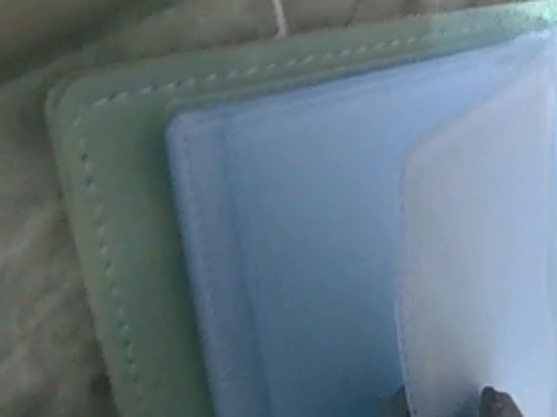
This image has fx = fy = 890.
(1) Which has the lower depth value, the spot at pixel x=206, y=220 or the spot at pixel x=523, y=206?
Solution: The spot at pixel x=206, y=220
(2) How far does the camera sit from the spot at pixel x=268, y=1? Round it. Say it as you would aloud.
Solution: Thirteen centimetres
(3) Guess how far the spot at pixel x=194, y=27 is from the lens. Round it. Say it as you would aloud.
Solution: Thirteen centimetres
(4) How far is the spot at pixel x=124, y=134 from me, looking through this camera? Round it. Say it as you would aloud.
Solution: Thirteen centimetres
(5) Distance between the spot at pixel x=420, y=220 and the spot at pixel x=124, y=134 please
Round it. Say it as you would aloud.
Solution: Five centimetres
